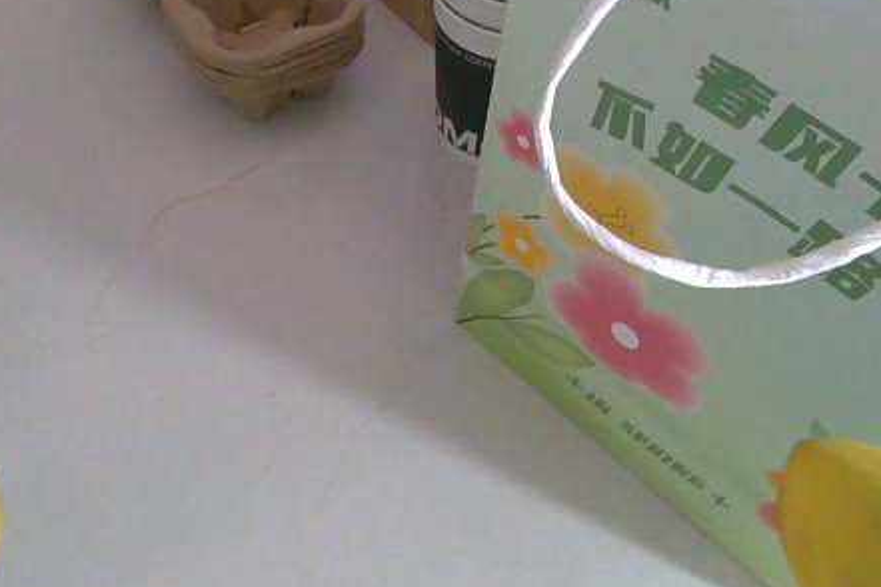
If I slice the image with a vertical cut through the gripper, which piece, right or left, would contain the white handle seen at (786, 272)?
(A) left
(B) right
B
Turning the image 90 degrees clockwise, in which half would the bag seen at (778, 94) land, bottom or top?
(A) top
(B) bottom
B
